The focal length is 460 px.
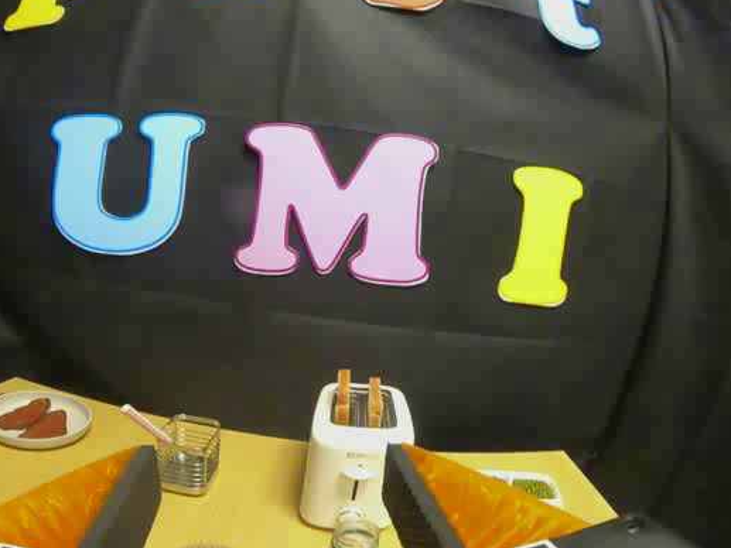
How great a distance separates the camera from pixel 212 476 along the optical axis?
0.57 m

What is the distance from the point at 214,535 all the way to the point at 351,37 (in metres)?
0.97

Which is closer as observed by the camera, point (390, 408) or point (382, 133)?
point (390, 408)

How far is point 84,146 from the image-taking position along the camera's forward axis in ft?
2.44

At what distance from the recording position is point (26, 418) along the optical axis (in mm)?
565

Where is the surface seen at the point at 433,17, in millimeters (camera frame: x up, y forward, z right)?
(594, 808, 166)

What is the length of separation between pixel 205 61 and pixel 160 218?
36.5 centimetres

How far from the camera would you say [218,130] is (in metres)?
0.77

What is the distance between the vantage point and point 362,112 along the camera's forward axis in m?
0.80

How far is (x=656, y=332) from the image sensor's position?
2.805 ft

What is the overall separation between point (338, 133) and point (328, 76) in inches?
5.25

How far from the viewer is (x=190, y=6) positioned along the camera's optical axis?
0.75 metres

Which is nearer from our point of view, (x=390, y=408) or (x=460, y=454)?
(x=390, y=408)

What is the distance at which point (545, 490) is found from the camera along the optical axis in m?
0.60

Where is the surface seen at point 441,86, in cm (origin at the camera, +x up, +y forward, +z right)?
(40.3, 81.1, 15.9)

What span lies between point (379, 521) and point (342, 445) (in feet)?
0.46

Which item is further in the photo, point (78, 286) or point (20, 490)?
point (78, 286)

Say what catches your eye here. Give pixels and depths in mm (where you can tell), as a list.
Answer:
- white toaster (355,456): 478 mm
- plate (34,420): 572 mm
- wire basket (188,452)
